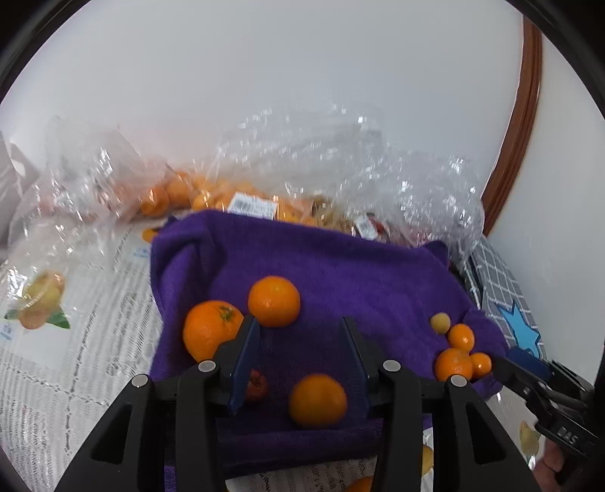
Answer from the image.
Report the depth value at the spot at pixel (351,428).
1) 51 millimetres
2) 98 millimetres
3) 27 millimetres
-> 2)
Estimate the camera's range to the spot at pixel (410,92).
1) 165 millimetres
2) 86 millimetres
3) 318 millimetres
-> 3)
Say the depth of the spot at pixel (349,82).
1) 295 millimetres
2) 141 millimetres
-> 1)
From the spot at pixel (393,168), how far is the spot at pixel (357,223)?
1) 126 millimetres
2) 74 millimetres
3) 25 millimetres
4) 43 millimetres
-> 1)
